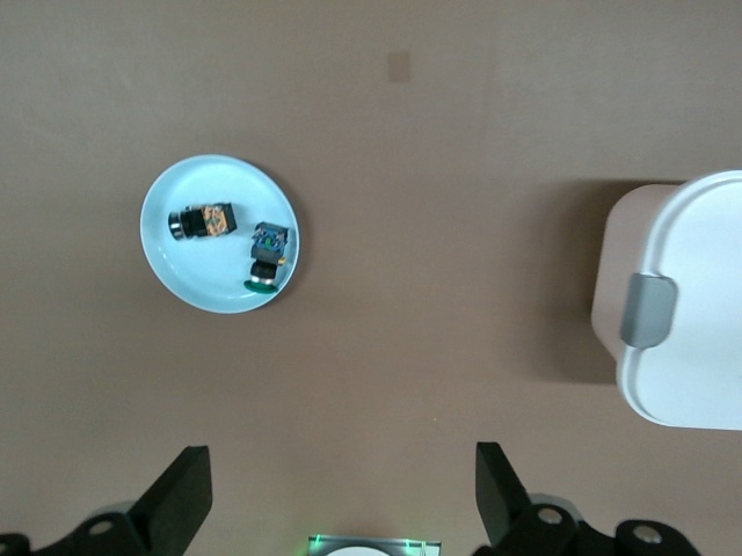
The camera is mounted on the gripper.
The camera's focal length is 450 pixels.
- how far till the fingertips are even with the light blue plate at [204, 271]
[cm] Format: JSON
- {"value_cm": 38.5}
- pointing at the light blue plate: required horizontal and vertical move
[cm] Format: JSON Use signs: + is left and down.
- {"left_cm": 19.7, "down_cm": -4.3}
